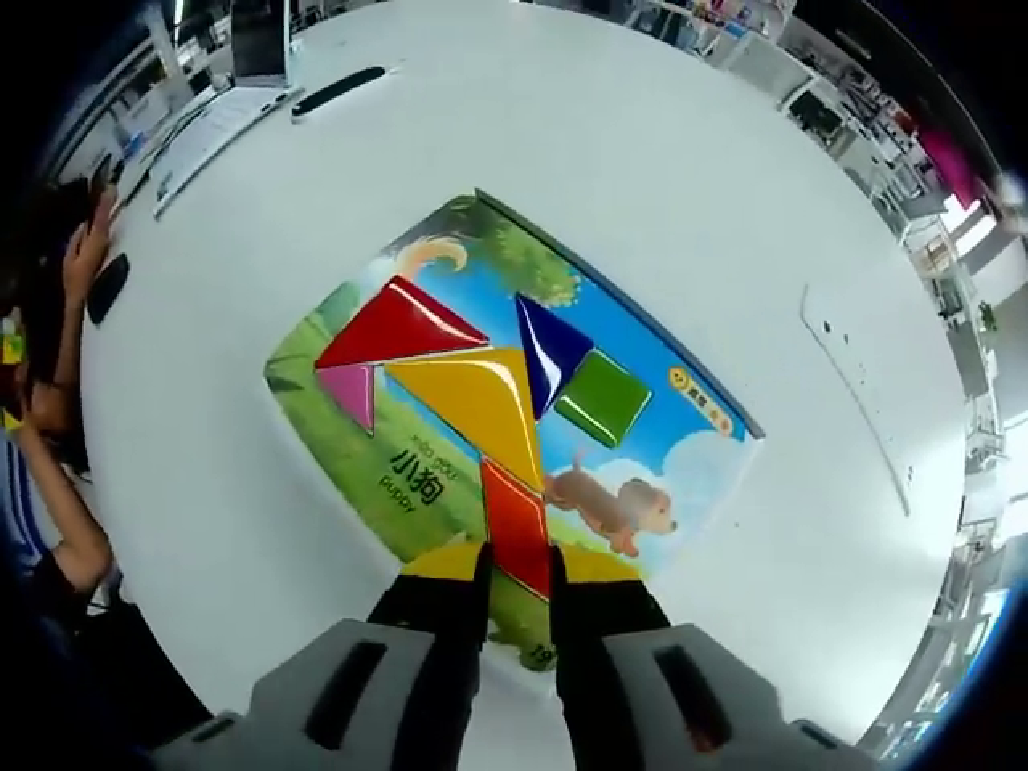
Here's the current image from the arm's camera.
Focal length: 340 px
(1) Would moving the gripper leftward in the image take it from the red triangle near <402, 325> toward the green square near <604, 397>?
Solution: no
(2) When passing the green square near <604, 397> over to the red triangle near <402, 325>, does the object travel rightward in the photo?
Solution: no
